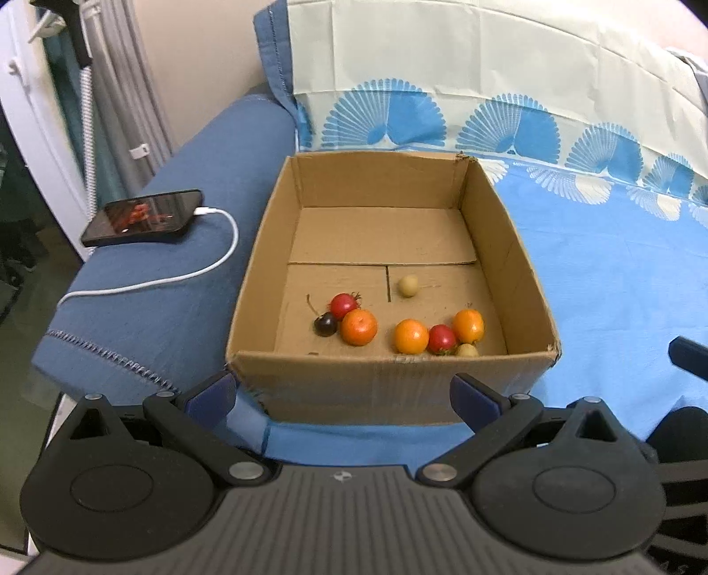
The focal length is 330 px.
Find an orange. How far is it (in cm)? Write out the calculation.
Pixel: (411, 336)
Edge pixels: (394, 334), (428, 338)
Apparent size = sqrt((428 - 394)**2 + (338 - 334)**2) = 34 px
Actual size ~ 3.6 cm
Distance from the camera = focal length * actual size / apparent size = 330 * 3.6 / 34 = 34.9 cm
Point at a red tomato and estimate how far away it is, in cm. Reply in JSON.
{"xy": [443, 340], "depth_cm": 33.2}
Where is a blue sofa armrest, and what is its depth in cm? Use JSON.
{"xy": [121, 346], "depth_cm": 23.1}
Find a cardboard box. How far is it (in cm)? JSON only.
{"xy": [350, 220], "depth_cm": 50.2}
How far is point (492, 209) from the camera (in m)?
0.38
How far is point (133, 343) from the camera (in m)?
0.24
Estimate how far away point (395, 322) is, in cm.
38.3
